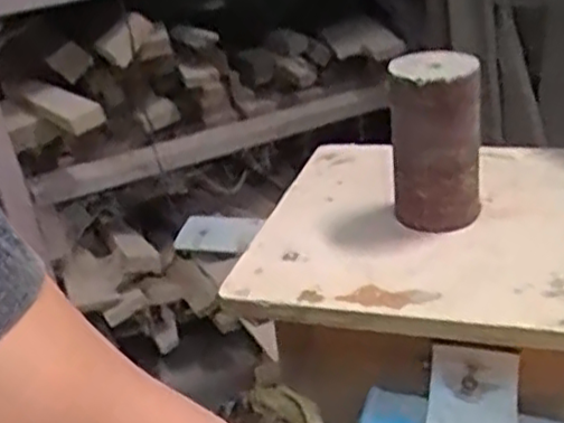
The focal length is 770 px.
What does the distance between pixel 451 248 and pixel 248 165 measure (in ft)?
3.58

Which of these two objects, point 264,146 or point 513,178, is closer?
point 513,178

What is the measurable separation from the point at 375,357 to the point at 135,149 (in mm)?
953

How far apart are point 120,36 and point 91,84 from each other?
0.13m

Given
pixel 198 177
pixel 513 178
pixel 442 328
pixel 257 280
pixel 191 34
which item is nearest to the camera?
pixel 442 328

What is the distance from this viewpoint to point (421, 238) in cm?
40.6

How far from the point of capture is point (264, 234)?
0.43m

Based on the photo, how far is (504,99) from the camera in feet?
4.18

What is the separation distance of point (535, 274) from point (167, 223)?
3.530ft

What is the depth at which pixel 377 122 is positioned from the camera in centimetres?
118.9

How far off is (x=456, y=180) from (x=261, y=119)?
3.464 ft

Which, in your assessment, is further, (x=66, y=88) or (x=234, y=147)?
(x=234, y=147)

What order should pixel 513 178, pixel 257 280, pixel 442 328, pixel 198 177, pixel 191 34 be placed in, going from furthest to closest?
1. pixel 198 177
2. pixel 191 34
3. pixel 513 178
4. pixel 257 280
5. pixel 442 328

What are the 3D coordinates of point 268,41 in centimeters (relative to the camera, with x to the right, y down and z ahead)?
(-2.6, -31.2, 141.8)

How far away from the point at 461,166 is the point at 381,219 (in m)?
0.06

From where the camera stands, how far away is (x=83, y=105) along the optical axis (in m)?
1.24

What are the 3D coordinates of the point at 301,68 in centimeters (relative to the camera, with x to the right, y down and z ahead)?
(3.4, -24.7, 133.5)

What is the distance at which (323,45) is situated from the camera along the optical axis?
141.0cm

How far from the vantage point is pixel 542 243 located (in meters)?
0.39

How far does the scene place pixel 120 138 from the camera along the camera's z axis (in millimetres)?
1287

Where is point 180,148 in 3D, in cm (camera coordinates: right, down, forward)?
(-17.4, -10.8, 132.8)

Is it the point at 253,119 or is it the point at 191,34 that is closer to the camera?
the point at 191,34

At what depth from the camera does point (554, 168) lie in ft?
1.51
